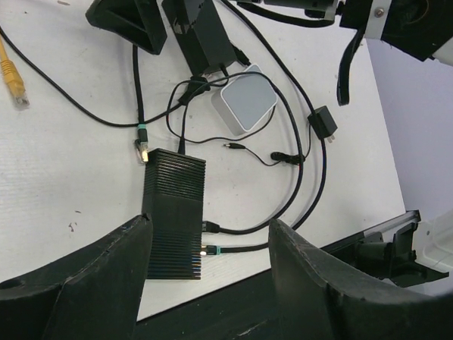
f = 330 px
Q1. Horizontal direction for moving the yellow plug at pixel <13, 80> to the black ribbed box at pixel <173, 178>? (left/right)
A1. right

Q2. To get to the yellow plug at pixel <13, 80>, what vertical direction in the photo does the black ribbed box at pixel <173, 178> need to move in?
A2. up

